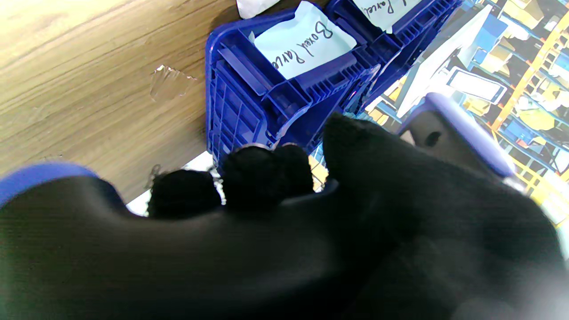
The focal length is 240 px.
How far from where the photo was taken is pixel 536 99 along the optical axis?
68.5cm

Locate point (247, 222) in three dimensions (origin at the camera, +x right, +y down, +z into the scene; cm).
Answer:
(-1.2, 1.9, 7.2)

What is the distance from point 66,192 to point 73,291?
2.5 cm

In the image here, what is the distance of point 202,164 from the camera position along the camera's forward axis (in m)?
0.547

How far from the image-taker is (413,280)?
0.194 ft

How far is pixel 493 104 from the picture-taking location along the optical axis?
0.671 m

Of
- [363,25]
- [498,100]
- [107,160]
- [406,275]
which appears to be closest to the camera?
[406,275]

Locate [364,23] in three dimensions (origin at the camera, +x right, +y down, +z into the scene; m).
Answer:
(0.118, -0.210, 0.379)

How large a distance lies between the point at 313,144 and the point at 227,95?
0.963 ft

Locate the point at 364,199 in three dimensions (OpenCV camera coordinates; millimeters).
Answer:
(25, 14, 80)

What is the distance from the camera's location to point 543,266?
2.40 inches

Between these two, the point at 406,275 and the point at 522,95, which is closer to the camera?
the point at 406,275

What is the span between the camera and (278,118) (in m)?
0.270

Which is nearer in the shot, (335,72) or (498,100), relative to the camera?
(335,72)

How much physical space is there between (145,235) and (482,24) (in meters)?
1.123

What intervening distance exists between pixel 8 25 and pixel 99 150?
17.7 cm

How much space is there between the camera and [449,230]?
0.214 feet

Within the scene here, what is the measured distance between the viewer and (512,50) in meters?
0.767

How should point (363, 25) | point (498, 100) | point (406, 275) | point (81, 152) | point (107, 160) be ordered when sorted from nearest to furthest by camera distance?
point (406, 275) → point (81, 152) → point (107, 160) → point (363, 25) → point (498, 100)

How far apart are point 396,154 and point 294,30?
0.301m

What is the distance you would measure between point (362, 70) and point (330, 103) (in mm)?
120

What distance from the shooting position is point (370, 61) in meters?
0.333

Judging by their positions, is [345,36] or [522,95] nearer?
[345,36]
